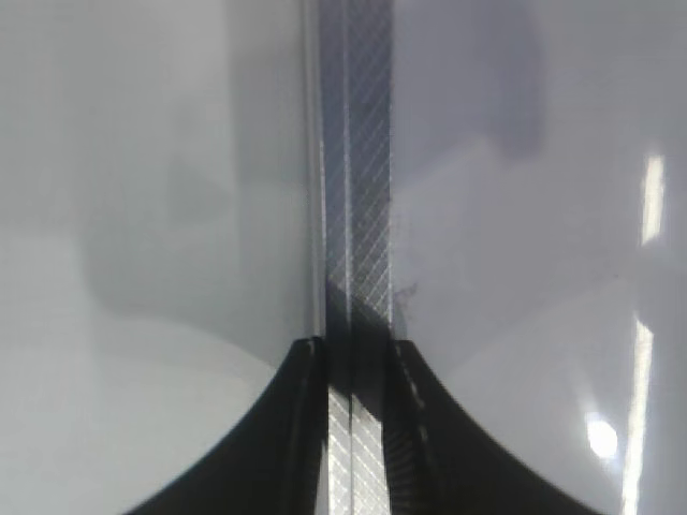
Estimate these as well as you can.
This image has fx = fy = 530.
range to the spot at (x=580, y=465):
16.2 cm
range to the spot at (x=422, y=81):
13.0 cm
range to the spot at (x=137, y=206):
11.2 cm
range to the spot at (x=284, y=88):
12.4 cm
range to the spot at (x=566, y=306):
15.1 cm
